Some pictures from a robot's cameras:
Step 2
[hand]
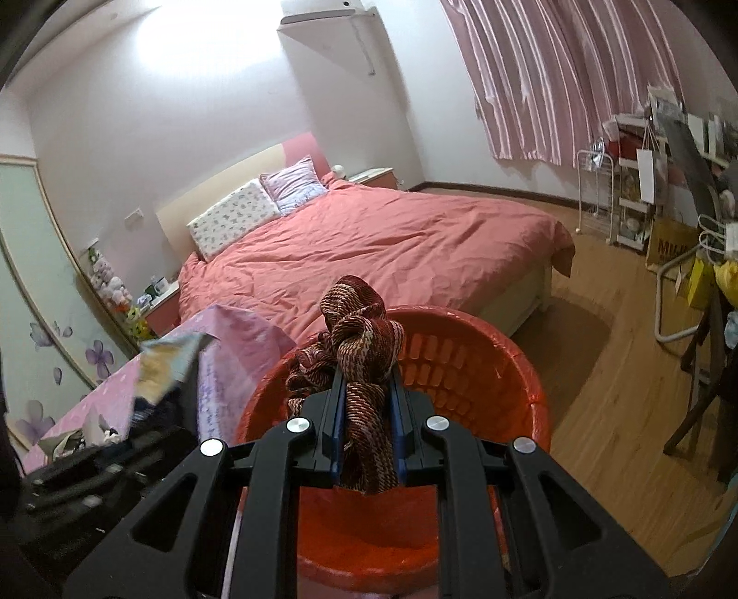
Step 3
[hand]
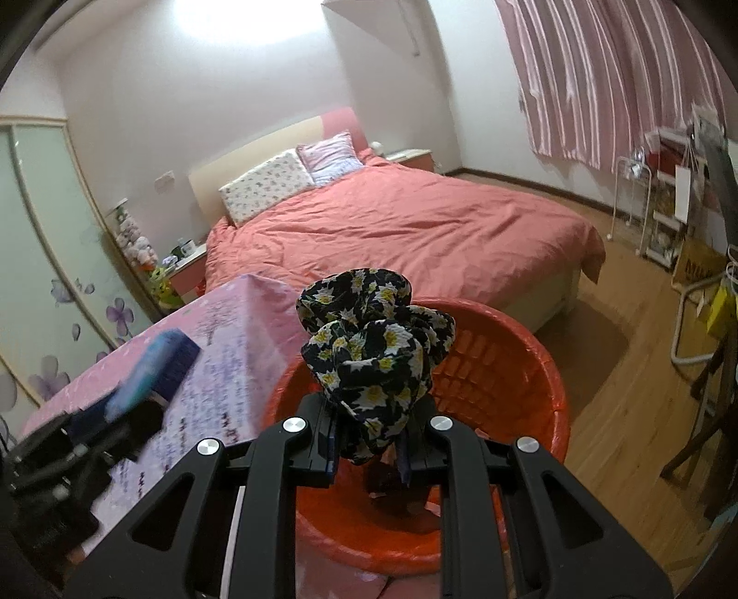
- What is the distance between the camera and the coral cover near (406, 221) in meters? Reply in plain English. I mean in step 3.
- 1.08 metres from the camera.
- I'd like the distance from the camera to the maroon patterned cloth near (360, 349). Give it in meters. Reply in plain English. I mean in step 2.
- Looks like 0.10 metres.
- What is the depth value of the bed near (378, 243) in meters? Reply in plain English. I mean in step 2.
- The depth is 1.07 metres.
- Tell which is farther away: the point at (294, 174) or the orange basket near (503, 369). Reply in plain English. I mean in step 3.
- The point at (294, 174) is the farther one.
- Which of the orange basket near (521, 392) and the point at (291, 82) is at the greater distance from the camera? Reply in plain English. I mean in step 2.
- The point at (291, 82) lies farther out.
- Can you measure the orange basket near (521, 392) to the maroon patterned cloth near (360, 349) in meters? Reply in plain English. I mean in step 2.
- Somewhere around 0.15 metres.
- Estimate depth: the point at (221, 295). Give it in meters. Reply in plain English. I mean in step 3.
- That's 0.46 metres.
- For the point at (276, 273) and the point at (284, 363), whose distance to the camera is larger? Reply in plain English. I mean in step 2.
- Farther: the point at (276, 273)
